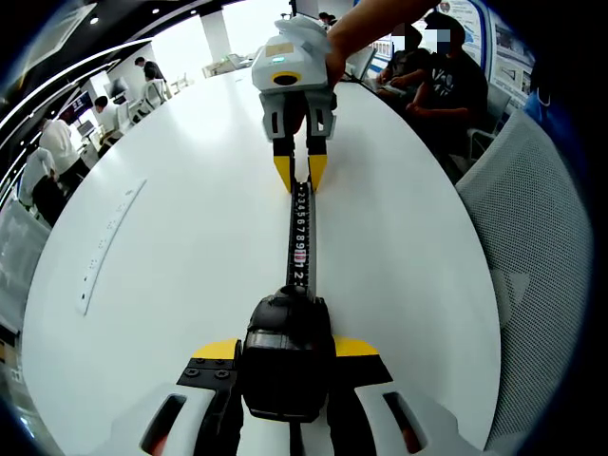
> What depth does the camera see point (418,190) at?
231 mm
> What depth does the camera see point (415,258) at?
181 mm
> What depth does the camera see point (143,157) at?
410 mm
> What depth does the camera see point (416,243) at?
190 mm
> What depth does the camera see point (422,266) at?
175 mm
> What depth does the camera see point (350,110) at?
390 mm
